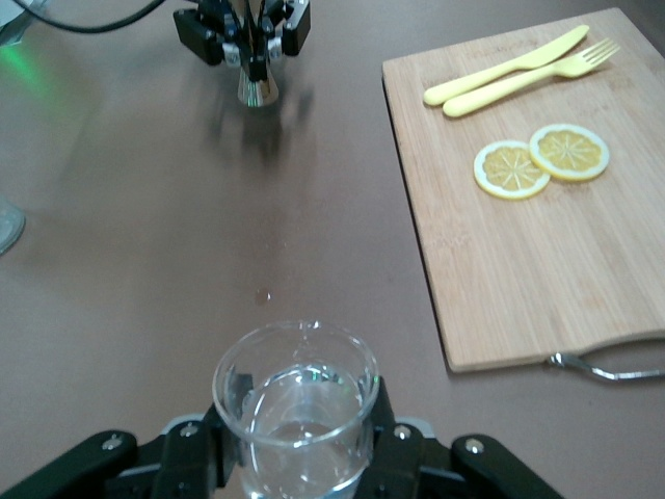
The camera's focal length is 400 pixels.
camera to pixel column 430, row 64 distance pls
40.5 cm

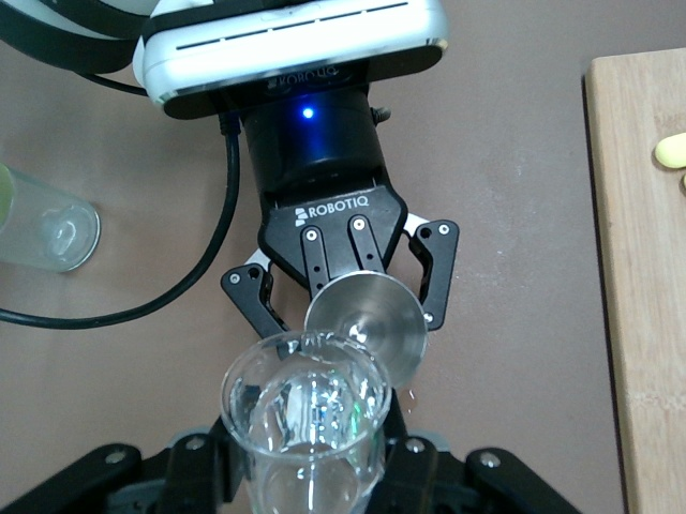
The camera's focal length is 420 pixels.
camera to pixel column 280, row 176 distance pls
18.0 cm

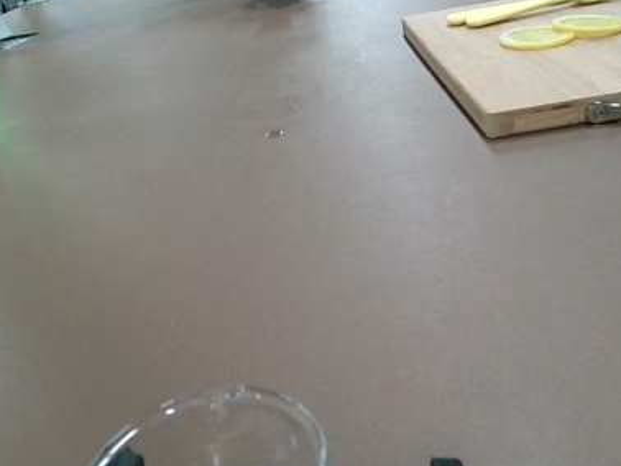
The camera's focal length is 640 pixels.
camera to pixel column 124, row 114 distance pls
57.3 cm

